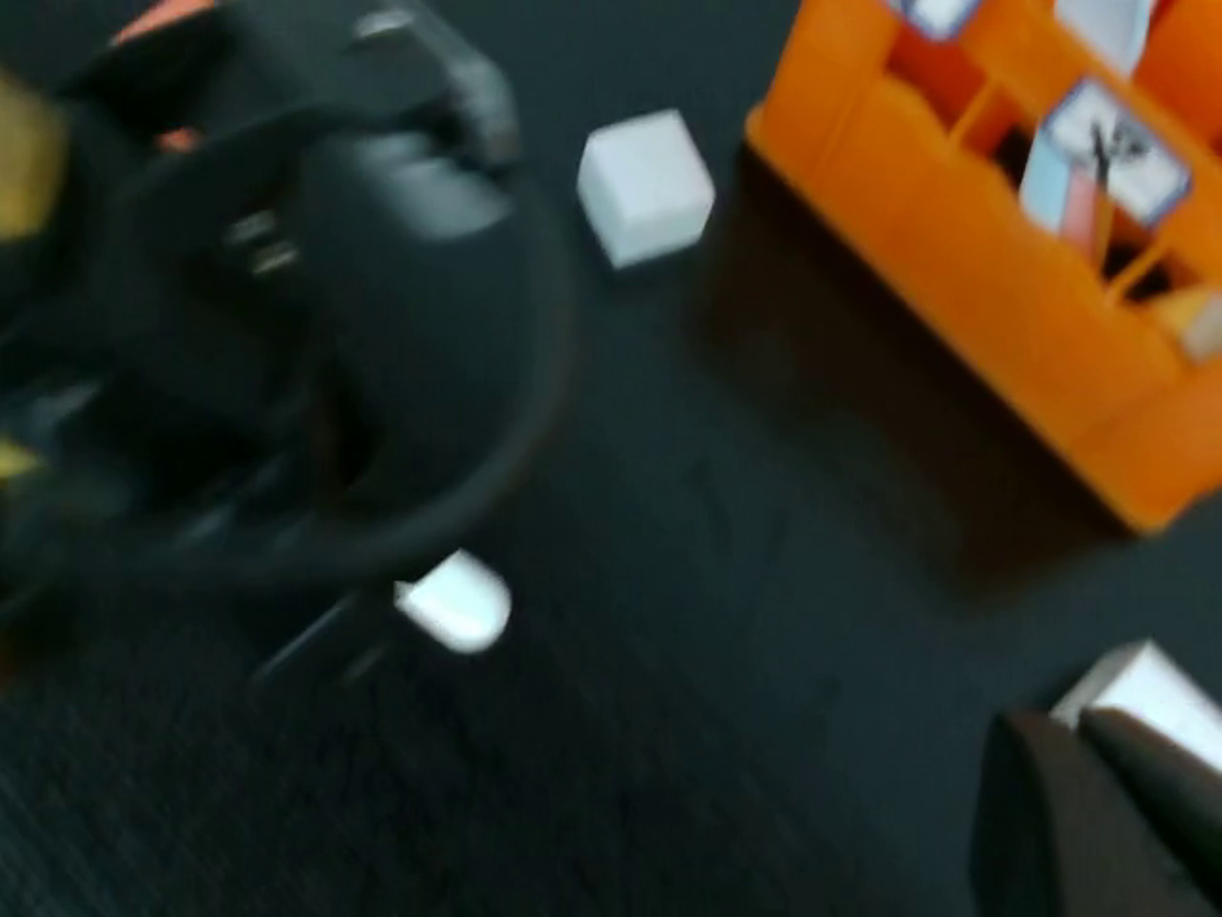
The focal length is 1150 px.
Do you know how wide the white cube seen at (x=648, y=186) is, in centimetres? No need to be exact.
It measures about 4cm.

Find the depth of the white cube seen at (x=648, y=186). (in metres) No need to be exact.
Somewhere near 0.38m.

